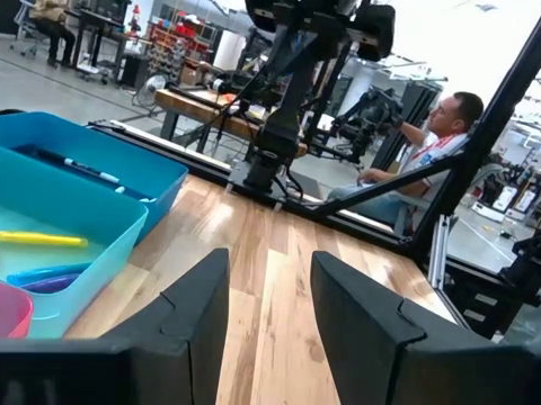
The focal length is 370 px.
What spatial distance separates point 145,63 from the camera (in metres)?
4.43

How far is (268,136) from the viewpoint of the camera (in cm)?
71.5

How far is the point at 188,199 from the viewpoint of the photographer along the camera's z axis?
632 millimetres

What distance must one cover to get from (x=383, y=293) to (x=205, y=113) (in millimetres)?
1616

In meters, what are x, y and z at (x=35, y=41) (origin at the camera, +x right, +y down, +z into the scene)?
(-3.163, -2.179, 4.672)

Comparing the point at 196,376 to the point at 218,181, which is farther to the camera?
the point at 218,181

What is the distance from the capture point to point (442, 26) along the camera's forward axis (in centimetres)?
361.5

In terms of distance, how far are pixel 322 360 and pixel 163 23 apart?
4.71 meters

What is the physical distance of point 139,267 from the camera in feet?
1.31

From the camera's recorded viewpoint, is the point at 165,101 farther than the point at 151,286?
Yes

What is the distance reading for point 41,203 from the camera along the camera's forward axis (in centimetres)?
39.2

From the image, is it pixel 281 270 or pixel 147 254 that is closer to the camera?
pixel 147 254

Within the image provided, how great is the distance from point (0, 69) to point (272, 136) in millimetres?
4442

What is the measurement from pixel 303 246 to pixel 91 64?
16.108 feet

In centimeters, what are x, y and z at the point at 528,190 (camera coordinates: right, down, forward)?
(276.1, -12.6, 410.6)

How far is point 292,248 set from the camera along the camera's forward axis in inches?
24.23

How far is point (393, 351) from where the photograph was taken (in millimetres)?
64

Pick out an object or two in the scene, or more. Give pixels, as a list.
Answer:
- person (444, 125)
